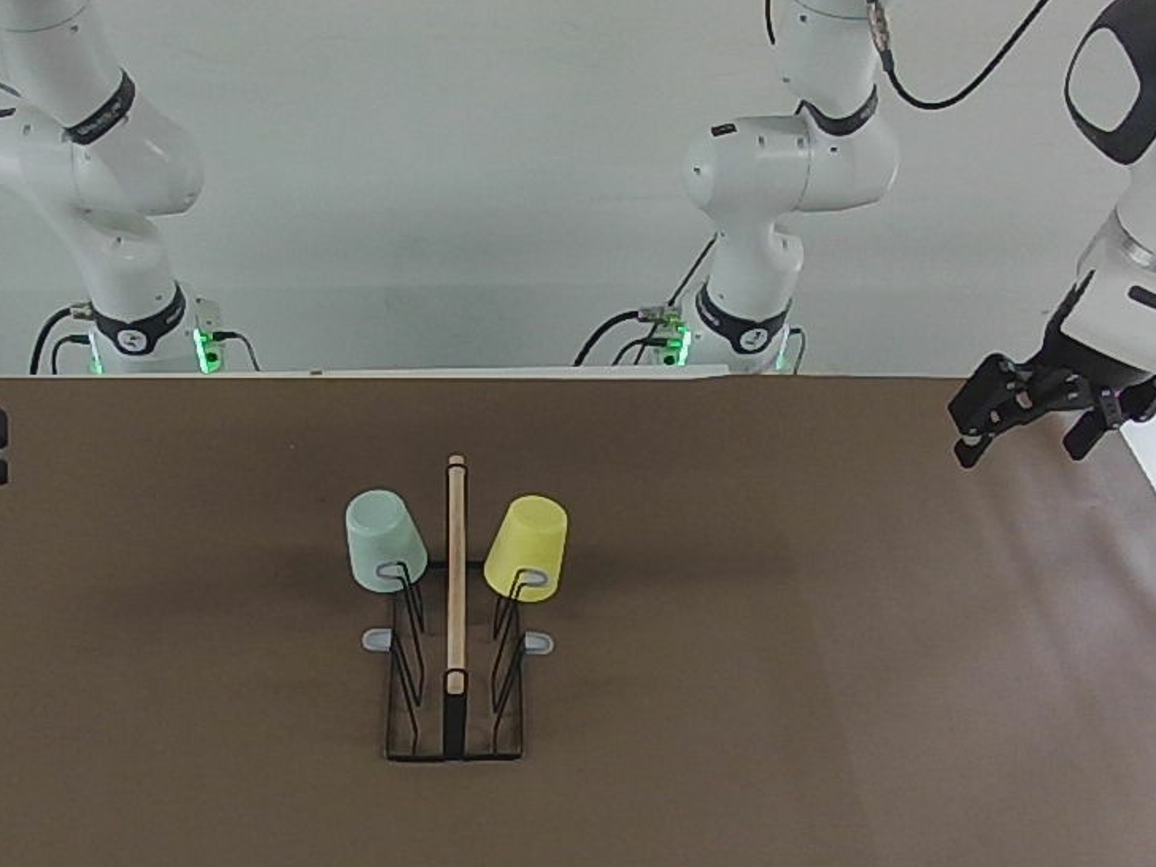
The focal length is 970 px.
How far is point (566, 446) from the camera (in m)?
1.185
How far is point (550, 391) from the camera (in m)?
1.241
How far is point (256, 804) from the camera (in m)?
0.916
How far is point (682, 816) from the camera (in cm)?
91.7
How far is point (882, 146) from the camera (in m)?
1.109
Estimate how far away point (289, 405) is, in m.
1.218
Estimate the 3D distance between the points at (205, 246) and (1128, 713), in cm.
158.5
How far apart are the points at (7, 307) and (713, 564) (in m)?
1.481
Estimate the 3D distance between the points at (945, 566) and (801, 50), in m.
0.576
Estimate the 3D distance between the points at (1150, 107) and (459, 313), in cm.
146.6
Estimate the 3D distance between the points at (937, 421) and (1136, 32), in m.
0.699
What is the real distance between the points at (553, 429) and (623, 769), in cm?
45.0
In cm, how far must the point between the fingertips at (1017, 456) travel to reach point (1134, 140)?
26.1
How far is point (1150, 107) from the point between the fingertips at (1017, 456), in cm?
28.1
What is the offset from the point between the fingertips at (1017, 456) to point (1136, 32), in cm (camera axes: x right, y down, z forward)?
-5.2, -22.2, -20.7
